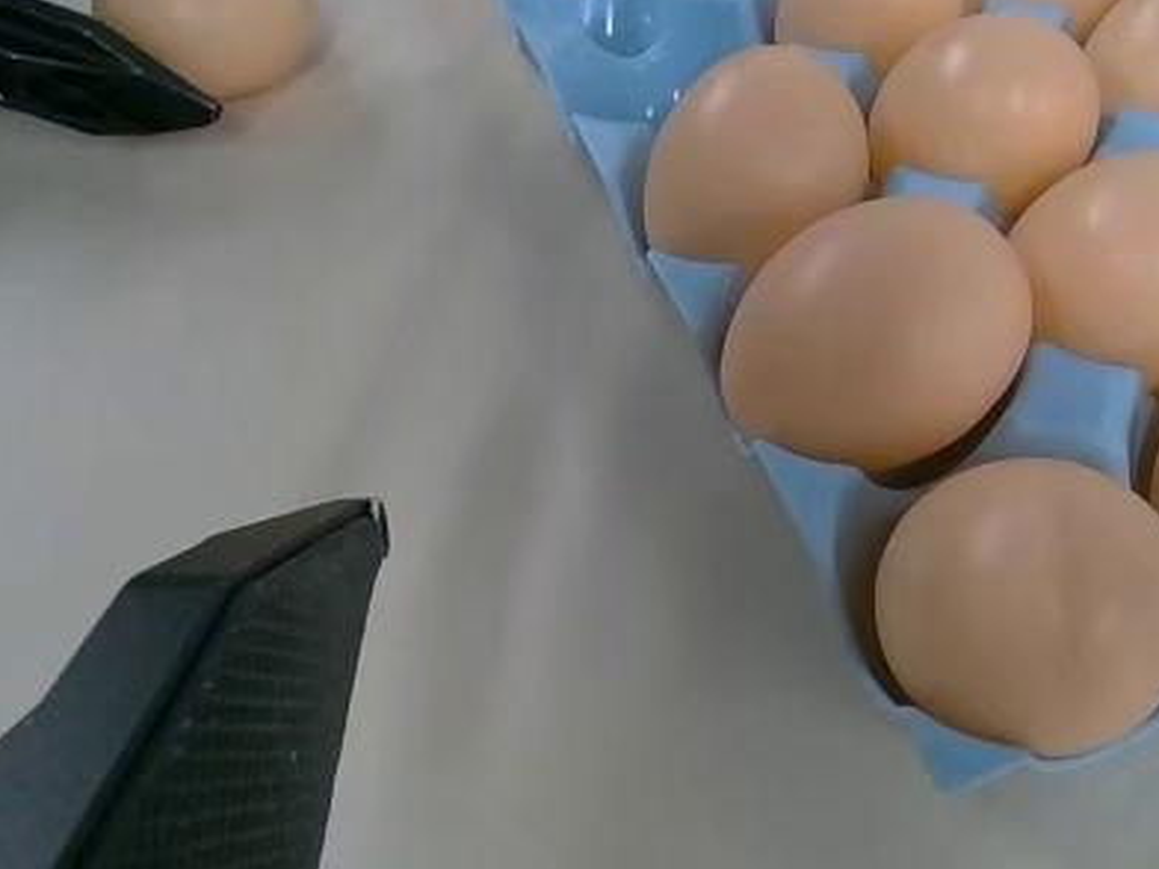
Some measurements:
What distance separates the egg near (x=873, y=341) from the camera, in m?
0.18
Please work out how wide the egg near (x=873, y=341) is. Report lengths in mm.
45
